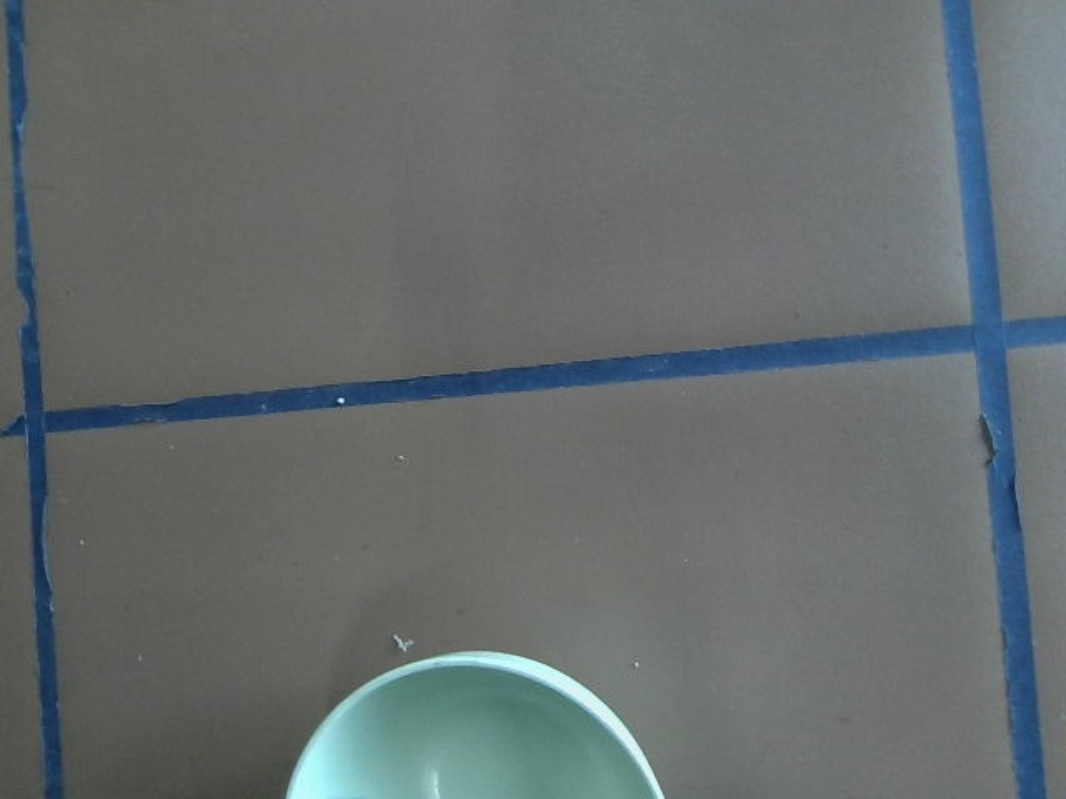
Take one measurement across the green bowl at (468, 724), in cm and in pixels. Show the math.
Physical size ≈ 10.4 cm
Opposite edges: (320, 725), (623, 725)
Size in pixels = 623 - 320 = 303 px
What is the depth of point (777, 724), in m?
0.29
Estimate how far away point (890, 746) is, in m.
0.29
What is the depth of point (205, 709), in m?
0.33
